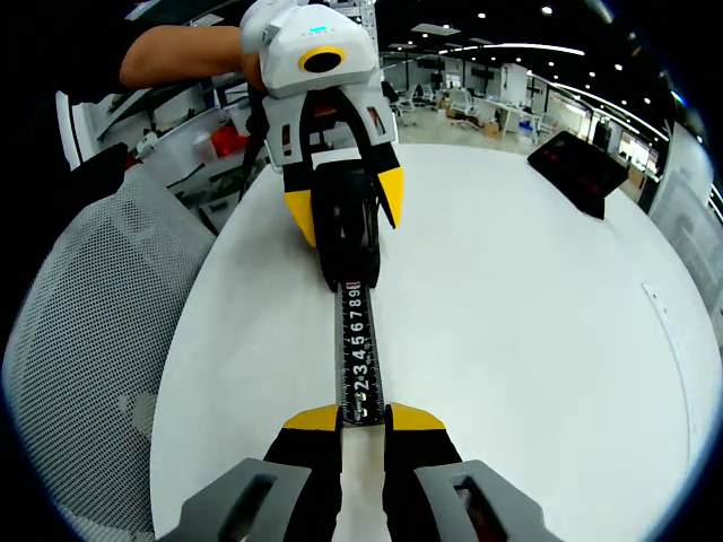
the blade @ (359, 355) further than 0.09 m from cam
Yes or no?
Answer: Yes.
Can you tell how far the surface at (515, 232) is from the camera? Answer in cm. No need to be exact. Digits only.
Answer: 23
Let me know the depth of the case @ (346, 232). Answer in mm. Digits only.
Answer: 159
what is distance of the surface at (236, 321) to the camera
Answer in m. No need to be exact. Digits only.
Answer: 0.18
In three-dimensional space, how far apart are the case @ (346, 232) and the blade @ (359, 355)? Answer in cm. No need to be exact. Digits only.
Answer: 8
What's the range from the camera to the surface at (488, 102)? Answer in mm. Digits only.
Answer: 2960
